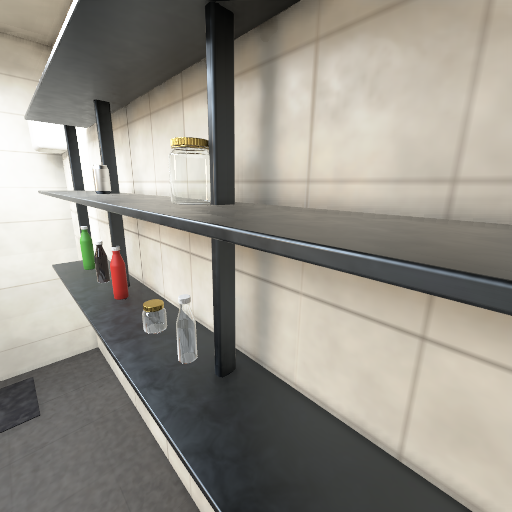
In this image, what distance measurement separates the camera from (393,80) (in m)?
0.409

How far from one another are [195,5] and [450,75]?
0.480 metres

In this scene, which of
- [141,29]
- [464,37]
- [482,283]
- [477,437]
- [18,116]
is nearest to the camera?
[482,283]

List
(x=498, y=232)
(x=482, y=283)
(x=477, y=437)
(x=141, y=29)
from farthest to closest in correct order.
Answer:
(x=141, y=29) → (x=477, y=437) → (x=498, y=232) → (x=482, y=283)

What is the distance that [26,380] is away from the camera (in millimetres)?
2525

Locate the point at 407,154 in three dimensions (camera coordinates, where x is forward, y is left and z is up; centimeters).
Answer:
(41.2, -23.6, 15.8)

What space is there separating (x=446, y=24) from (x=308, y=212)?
30.5 cm

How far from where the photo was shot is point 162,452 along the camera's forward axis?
1.883 metres

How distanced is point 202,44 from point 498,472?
101.7 centimetres

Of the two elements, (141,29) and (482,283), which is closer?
(482,283)

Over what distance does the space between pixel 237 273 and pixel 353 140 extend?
0.462m

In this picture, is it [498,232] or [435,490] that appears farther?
[435,490]

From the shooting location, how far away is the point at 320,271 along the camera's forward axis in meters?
0.565

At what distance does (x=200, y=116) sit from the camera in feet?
2.574

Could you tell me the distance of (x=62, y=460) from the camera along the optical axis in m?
1.817

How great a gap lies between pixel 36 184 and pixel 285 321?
9.379 feet

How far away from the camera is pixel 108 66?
0.790 metres

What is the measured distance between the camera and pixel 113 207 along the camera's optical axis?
561mm

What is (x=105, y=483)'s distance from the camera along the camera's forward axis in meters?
1.682

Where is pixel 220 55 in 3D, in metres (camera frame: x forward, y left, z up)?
(0.534, 0.072, 0.405)

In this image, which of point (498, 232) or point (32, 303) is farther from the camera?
point (32, 303)

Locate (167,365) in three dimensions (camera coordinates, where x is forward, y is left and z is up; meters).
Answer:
(0.762, 0.255, -0.315)

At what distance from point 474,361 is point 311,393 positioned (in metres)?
0.360
